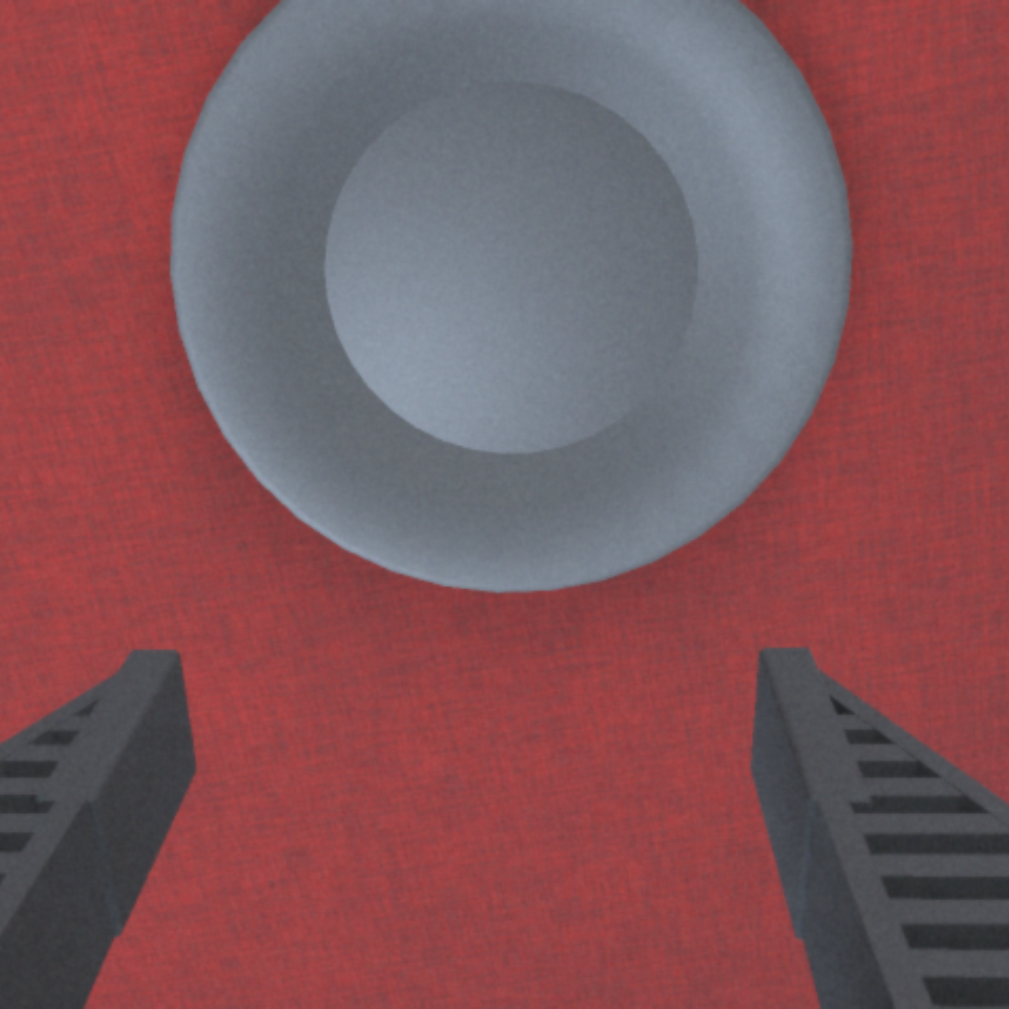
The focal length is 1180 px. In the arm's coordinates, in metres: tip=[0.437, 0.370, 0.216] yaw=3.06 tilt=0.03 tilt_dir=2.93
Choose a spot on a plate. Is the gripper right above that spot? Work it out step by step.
Plate: pixel (511, 276)
Going straight down, the gripper lands at: (498, 262)
Error right in the image ≈ 0.005 m
Error up in the image ≈ -0.005 m
Image right, in the arm's axes = (cos(yaw), sin(yaw)) = (cos(3.06), sin(3.06)) = (-0.997, 0.082)
Image up, in the arm's axes = (-sin(yaw), cos(yaw)) = (-0.082, -0.997)
Move = error right × image right + error up × image up = 0.005 × (-0.997, 0.082) + (-0.005) × (-0.082, -0.997) = (-0.005, 0.005) m
New position = tip + move = (0.437, 0.370) + (-0.005, 0.005) = (0.432, 0.375) m
Length of the move = √((-0.005)² + 0.005²) = 0.007 m
Lined up (within 0.02 m)? 0.007 < 0.02, so yes
